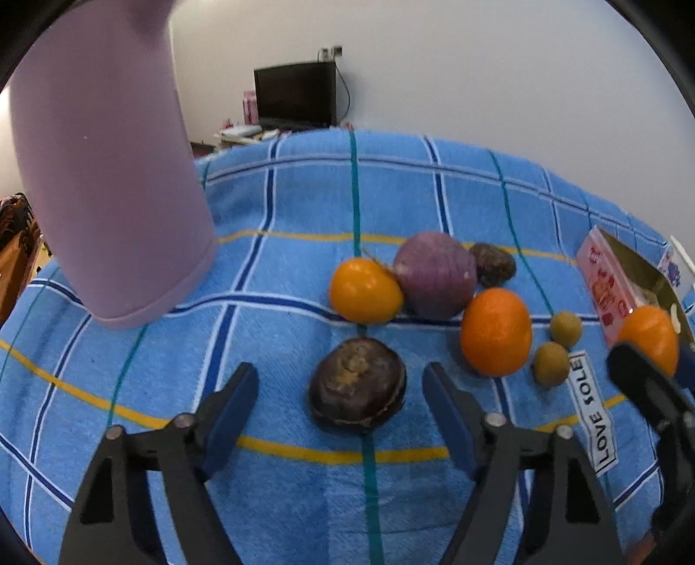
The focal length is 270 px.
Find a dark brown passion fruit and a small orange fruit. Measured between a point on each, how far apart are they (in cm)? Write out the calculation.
Dark brown passion fruit: at (358, 383), depth ≈ 10.5 cm
Small orange fruit: at (365, 293), depth ≈ 13.4 cm
Offset in the image plane ≈ 3.8 cm
Depth offset = 13.4 - 10.5 = 2.9 cm
Straight-line distance = √(offset in the image plane² + depth offset²) = √(3.8² + 2.9²) = 4.8 cm
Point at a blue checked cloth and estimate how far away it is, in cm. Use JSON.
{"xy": [300, 493], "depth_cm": 8.7}
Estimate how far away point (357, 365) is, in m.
0.109
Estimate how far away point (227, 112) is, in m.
2.076
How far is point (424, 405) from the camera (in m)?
0.119
